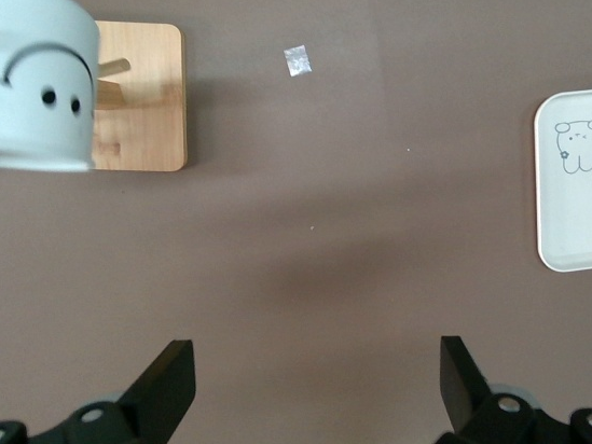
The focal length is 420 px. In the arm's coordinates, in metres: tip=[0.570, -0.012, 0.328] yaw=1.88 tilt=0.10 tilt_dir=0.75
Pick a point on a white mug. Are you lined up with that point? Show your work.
White mug: pixel (46, 31)
Spot straight below the gripper: (325, 193)
Gap right in the image ≈ -0.128 m
Gap up in the image ≈ 0.133 m
Image right, in the arm's axes = (cos(yaw), sin(yaw)) = (cos(1.88), sin(1.88)) = (-0.304, 0.953)
Image up, in the arm's axes = (-sin(yaw), cos(yaw)) = (-0.953, -0.304)
Move = gap right × image right + gap up × image up = -0.128 × (-0.304, 0.953) + 0.133 × (-0.953, -0.304) = (-0.088, -0.162) m
Goal = tip + move = (0.570, -0.012) + (-0.088, -0.162) = (0.482, -0.174) m
Distance to move = √((-0.088)² + (-0.162)²) = 0.184 m
Lined up (within 0.02 m)? 0.184 ≥ 0.02, so no
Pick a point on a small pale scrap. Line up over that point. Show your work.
Small pale scrap: pixel (296, 56)
Spot straight below the gripper: (325, 193)
Gap right in the image ≈ -0.029 m
Gap up in the image ≈ 0.157 m
Image right, in the arm's axes = (cos(yaw), sin(yaw)) = (cos(1.88), sin(1.88)) = (-0.304, 0.953)
Image up, in the arm's axes = (-sin(yaw), cos(yaw)) = (-0.953, -0.304)
Move = gap right × image right + gap up × image up = -0.029 × (-0.304, 0.953) + 0.157 × (-0.953, -0.304) = (-0.141, -0.075) m
Goal = tip + move = (0.570, -0.012) + (-0.141, -0.075) = (0.429, -0.087) m
Distance to move = √((-0.141)² + (-0.075)²) = 0.160 m
Lined up before the move (within 0.02 m)? 0.160 ≥ 0.02, so no
